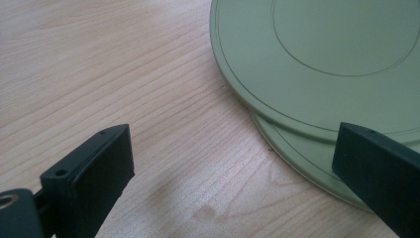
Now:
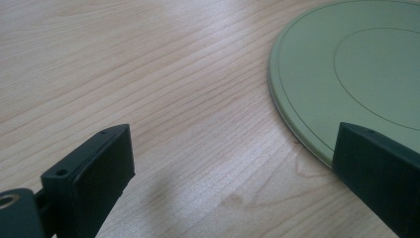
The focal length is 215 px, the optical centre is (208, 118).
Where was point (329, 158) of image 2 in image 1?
[300, 165]
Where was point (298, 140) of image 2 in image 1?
[271, 147]
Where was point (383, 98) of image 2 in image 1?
[355, 102]
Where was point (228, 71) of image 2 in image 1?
[204, 80]
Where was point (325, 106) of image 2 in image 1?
[297, 113]
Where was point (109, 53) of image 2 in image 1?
[87, 65]
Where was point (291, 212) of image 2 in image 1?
[263, 222]
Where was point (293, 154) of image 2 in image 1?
[267, 161]
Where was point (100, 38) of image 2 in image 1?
[78, 50]
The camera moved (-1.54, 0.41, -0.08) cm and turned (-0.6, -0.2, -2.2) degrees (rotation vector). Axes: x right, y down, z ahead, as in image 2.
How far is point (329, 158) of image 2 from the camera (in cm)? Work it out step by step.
Same point in image 1: (300, 165)
Lens distortion: small
Without the rotation = (300, 165) rotated by (0.6, 0.2, 2.2) degrees = (299, 166)
Disparity in x = 299 - 329 = -30 px
Pixels from centre = 299 - 208 = 91 px
Depth = (focal length * move right - pixels from centre * move ahead) / disparity = (215 * (-1.54) - 91 * (-0.08)) / (-30) = (-331.1 - (-7.28)) / (-30) = -323.82 / (-30) = 10.8 cm
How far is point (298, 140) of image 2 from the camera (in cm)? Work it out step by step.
Same point in image 1: (271, 147)
Lens distortion: small
Without the rotation = (271, 147) rotated by (0.6, 0.2, 2.2) degrees = (271, 147)
Disparity in x = 271 - 298 = -27 px
Pixels from centre = 271 - 208 = 63 px
Depth = (focal length * move right - pixels from centre * move ahead) / disparity = (215 * (-1.54) - 63 * (-0.08)) / (-27) = (-331.1 - (-5.04)) / (-27) = -326.06 / (-27) = 12.1 cm
